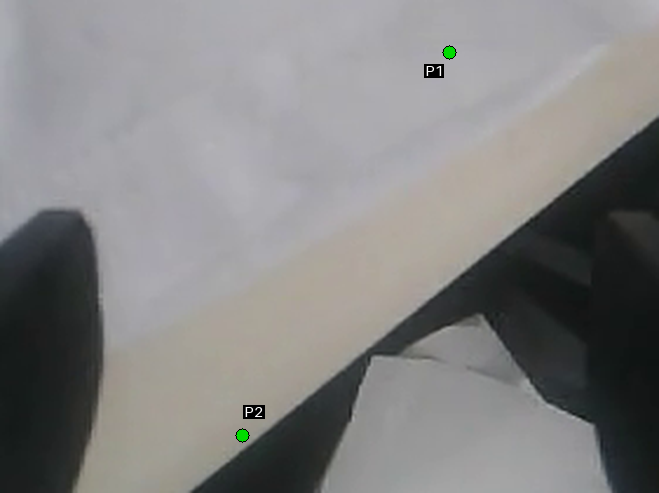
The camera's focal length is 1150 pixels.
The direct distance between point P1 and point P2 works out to 7.5 cm.
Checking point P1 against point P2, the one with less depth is point P1.
